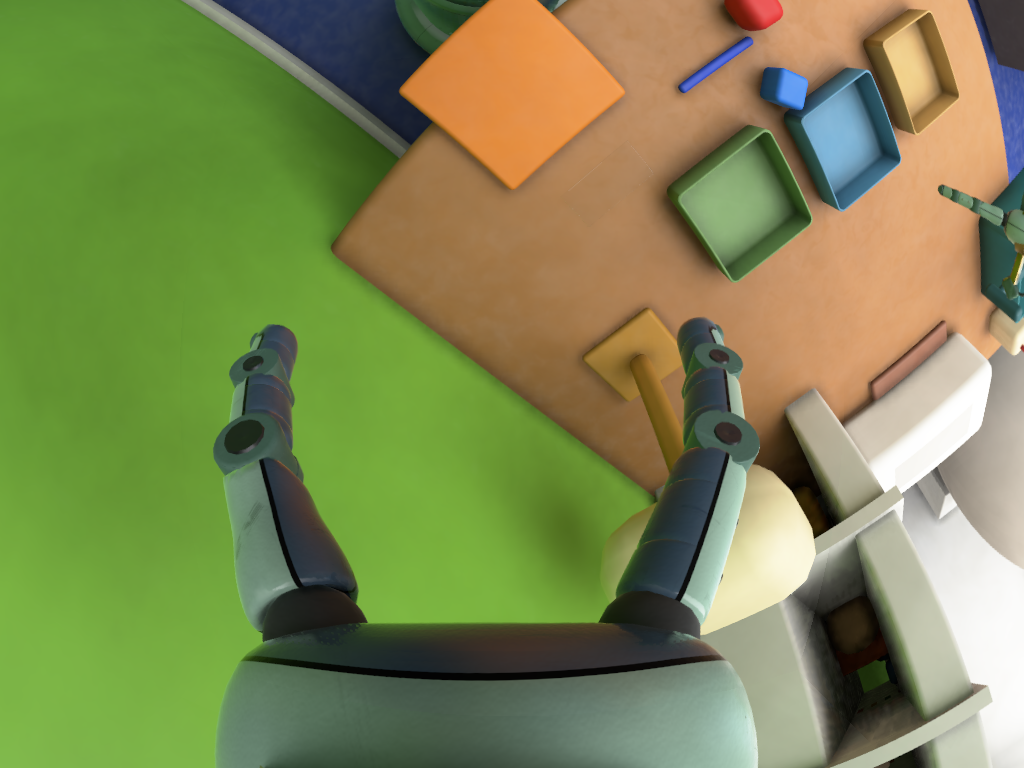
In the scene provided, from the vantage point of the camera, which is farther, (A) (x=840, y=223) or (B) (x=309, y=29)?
(B) (x=309, y=29)

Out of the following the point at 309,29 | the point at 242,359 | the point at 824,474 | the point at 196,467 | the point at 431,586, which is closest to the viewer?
the point at 242,359

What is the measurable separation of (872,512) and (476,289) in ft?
2.516

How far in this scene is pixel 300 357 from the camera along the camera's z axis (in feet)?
1.348

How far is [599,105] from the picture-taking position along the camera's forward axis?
430 mm

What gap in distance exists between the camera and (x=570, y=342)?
672mm

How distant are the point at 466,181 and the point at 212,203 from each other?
1.111ft

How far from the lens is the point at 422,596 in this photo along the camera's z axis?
353 millimetres

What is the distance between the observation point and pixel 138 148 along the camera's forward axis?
0.336 metres

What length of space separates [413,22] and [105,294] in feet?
3.099

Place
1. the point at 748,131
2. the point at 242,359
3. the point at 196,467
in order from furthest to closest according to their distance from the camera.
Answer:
the point at 748,131 → the point at 196,467 → the point at 242,359

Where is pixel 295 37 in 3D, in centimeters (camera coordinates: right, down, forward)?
(-63.8, -102.0, 83.2)

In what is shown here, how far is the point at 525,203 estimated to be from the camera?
527 mm

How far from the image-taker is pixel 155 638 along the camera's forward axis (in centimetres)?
16.4

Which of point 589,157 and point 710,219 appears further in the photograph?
point 710,219

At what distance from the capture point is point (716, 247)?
562mm

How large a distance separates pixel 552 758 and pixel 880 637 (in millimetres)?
1623

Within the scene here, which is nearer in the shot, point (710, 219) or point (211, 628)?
point (211, 628)

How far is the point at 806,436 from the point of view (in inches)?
28.18

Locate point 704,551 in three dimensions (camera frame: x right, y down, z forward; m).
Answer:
(0.023, 0.020, 0.045)

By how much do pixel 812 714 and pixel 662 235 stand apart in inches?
31.75

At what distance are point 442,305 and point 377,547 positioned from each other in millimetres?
380

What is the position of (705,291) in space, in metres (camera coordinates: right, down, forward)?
(0.308, -0.147, 0.614)
